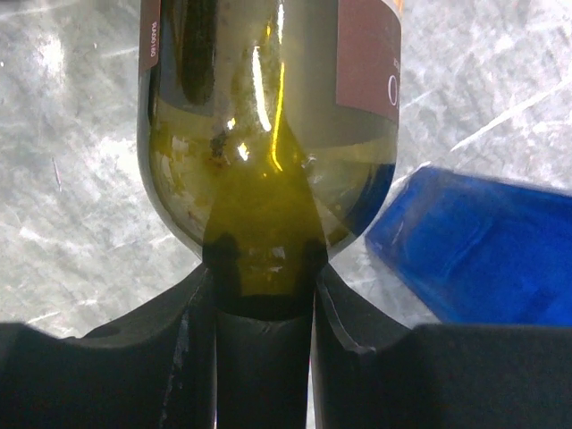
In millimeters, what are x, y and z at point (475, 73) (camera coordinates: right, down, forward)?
(108, -80, 220)

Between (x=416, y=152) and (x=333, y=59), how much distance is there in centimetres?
15.3

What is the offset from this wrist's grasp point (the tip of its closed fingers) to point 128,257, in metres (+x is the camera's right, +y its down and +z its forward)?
(-0.086, 0.008, 0.078)

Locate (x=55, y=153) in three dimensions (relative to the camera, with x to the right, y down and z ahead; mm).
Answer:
(-128, -34, 213)

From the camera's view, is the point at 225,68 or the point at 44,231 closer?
the point at 225,68

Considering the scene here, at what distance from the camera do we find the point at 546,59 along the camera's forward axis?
0.221m

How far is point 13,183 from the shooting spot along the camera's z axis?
215 millimetres

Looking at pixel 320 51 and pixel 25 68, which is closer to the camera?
pixel 320 51

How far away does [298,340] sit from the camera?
0.374 ft

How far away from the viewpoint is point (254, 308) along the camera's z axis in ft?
0.361

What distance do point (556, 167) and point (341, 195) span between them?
0.204 meters

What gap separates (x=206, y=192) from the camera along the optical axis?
96mm

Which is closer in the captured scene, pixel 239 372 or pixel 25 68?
pixel 239 372

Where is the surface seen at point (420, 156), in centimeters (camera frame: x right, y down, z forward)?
(7.9, -3.4, 22.8)

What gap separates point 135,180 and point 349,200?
15.7 cm

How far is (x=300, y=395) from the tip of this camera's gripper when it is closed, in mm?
50

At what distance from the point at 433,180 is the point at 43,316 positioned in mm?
240

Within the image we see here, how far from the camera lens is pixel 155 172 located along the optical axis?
10.2 centimetres

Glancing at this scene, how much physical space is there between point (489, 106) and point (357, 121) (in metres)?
0.170

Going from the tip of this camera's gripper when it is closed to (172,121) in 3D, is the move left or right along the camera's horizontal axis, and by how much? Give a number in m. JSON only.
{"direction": "left", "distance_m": 0.021}

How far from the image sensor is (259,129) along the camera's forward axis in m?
0.089

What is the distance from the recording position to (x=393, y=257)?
0.647ft

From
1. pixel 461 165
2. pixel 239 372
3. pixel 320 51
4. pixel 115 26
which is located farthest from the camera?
pixel 461 165

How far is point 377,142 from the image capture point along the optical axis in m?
0.100

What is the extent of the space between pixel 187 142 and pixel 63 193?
0.161 metres

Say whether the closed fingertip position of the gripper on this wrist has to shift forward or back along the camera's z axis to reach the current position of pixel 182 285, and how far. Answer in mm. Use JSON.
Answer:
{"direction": "back", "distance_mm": 42}

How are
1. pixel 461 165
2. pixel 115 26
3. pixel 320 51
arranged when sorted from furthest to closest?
pixel 461 165 → pixel 115 26 → pixel 320 51
